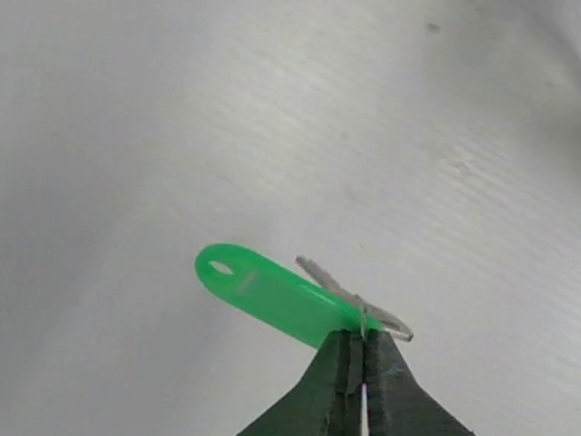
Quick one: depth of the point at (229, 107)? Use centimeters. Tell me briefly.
I'd estimate 26.7 cm.
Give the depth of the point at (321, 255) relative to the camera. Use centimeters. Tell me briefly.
28.2 cm.
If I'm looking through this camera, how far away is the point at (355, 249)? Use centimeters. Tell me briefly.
Maybe 28.3 cm.
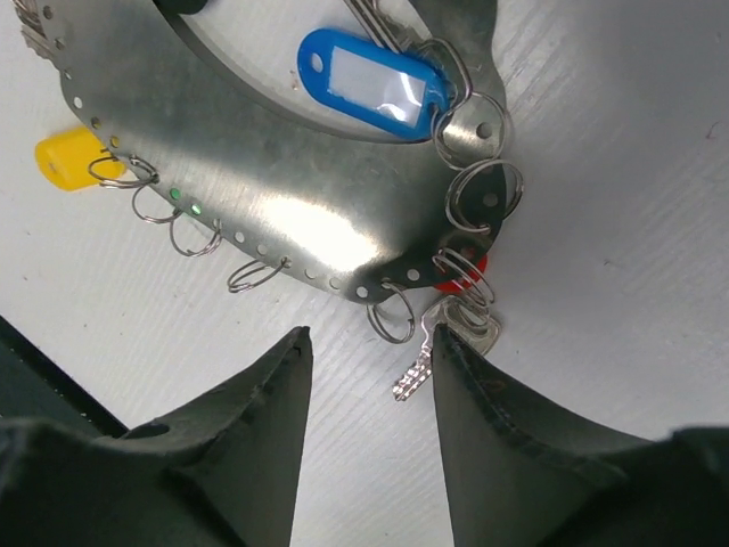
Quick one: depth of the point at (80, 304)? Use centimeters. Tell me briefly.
I'd estimate 24.4 cm.
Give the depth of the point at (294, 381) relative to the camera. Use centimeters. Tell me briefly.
11.1 cm.
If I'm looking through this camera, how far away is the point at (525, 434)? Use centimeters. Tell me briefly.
Maybe 7.0 cm.
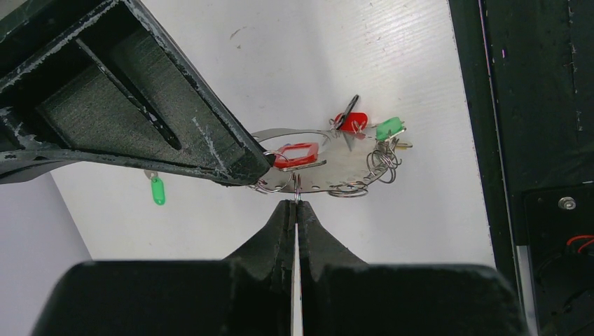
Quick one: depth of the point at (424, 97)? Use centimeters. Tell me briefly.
I'd estimate 32.3 cm.
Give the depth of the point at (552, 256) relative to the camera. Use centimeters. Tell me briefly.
31.8 cm.
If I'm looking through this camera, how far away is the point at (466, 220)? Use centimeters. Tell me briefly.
Maybe 34.8 cm.
